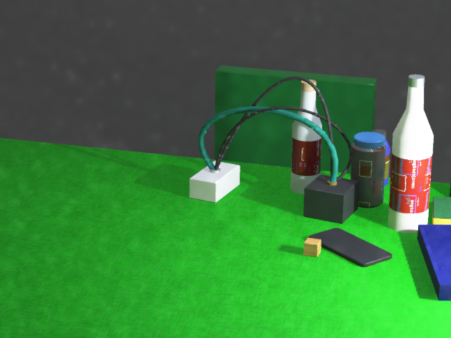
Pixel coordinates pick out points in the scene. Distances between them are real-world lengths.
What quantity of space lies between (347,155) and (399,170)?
6.832 feet

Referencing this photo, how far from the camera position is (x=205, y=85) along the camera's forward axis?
5.78 meters

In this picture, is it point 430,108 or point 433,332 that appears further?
point 430,108

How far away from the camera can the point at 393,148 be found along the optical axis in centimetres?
272.7

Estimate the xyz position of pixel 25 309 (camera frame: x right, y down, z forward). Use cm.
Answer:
(-33.9, 23.7, 243.5)

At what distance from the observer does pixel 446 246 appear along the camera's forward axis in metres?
2.69

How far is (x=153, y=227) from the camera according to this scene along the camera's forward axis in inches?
109.01

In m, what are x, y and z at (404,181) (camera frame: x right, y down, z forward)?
(0.338, 0.023, 2.724)

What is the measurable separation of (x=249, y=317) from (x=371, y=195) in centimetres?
54.7

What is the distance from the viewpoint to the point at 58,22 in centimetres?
666.6

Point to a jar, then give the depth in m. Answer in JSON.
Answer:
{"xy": [369, 167], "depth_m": 2.838}

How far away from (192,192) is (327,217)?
28.8cm

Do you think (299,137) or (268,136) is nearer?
(299,137)

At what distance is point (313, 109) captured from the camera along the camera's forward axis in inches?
113.97

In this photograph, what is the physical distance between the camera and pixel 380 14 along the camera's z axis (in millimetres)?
6863

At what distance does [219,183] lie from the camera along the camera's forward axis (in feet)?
9.48

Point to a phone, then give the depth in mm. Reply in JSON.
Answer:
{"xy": [351, 247], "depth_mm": 2671}

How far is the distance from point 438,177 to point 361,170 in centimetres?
205.5

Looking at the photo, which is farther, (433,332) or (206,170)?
(206,170)
